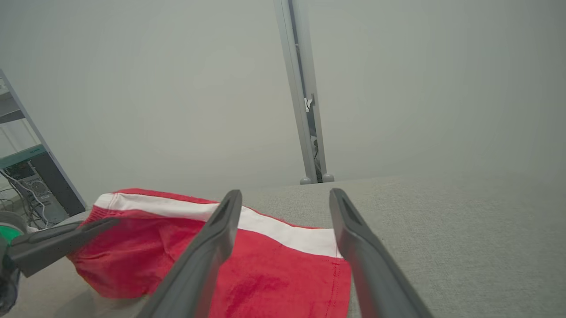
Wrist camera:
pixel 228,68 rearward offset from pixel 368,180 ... 9.3 inches
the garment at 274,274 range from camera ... 9.0 inches
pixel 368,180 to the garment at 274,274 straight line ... 9.6 inches
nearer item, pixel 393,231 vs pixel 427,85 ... Pixel 393,231
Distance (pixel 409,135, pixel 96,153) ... 41.9 inches
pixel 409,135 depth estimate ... 25.1 inches
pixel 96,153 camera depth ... 31.1 inches
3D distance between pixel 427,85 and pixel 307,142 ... 14.1 inches
